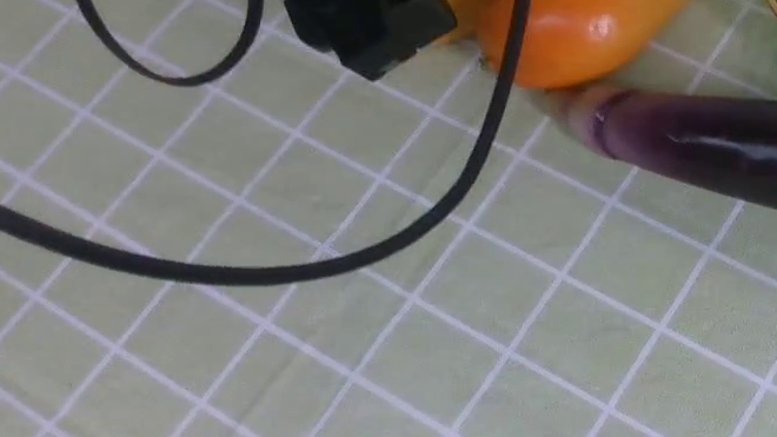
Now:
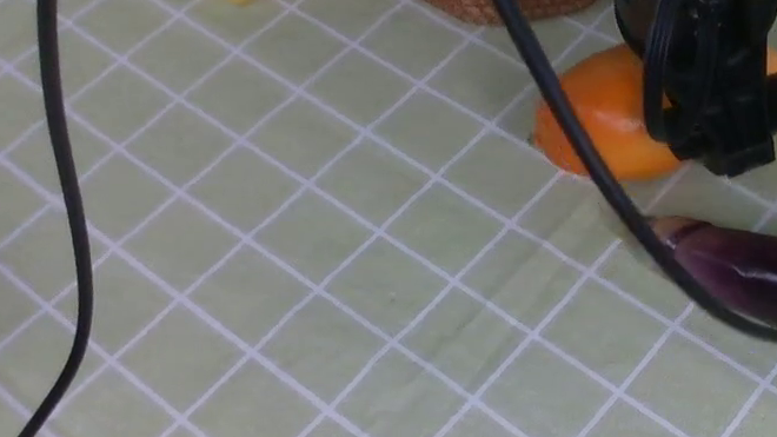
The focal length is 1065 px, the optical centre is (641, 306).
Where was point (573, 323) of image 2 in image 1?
[509, 209]
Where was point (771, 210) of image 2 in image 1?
[702, 70]
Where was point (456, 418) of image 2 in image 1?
[397, 319]
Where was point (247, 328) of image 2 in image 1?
[171, 247]
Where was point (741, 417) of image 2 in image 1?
[688, 287]
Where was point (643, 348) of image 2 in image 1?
[582, 227]
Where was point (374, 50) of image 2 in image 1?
out of view
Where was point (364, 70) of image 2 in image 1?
out of view
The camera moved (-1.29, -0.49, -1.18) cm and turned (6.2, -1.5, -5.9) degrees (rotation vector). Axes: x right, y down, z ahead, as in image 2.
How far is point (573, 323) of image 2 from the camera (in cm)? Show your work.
In image 1: (509, 209)
Lens distortion: small
Corrected for the turn = (509, 209) rotated by (-6.2, 1.5, 5.9) degrees = (542, 313)
Shift in x = 542 − 573 = -31 px
Pixels from centre = 542 − 641 = -99 px
Depth = (focal length × move right − pixels from centre × move ahead) / shift = (1065 × (-1.29) − (-99) × (-1.18)) / (-31) = (-1373.85 − 116.82) / (-31) = -1490.67 / (-31) = 48.1 cm
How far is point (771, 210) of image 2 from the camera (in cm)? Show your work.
In image 1: (702, 70)
Lens distortion: small
Corrected for the turn = (702, 70) rotated by (-6.2, 1.5, 5.9) degrees = (746, 197)
Shift in x = 746 − 771 = -25 px
Pixels from centre = 746 − 641 = 105 px
Depth = (focal length × move right − pixels from centre × move ahead) / shift = (1065 × (-1.29) − 105 × (-1.18)) / (-25) = (-1373.85 − (-123.9)) / (-25) = -1249.95 / (-25) = 50.0 cm
